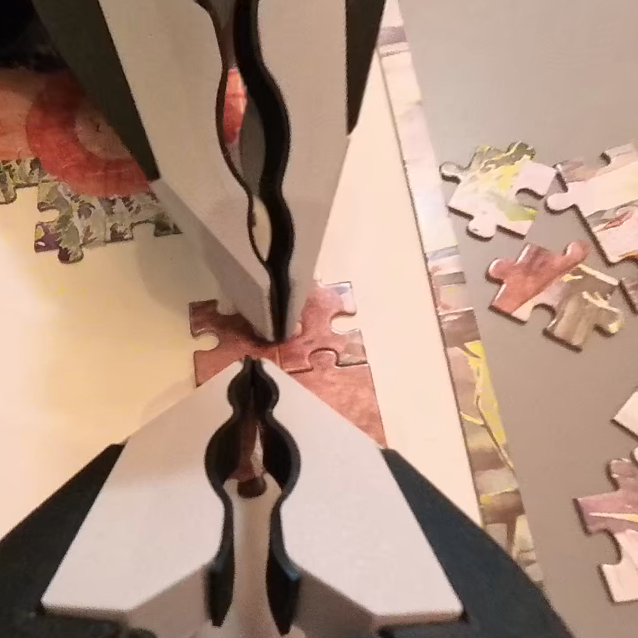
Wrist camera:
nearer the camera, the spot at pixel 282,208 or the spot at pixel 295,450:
spot at pixel 295,450
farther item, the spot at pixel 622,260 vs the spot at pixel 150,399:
spot at pixel 622,260
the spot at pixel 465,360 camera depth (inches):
7
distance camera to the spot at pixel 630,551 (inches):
6
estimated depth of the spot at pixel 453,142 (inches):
8
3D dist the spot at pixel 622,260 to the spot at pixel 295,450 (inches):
6
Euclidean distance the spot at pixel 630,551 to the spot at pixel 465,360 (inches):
3
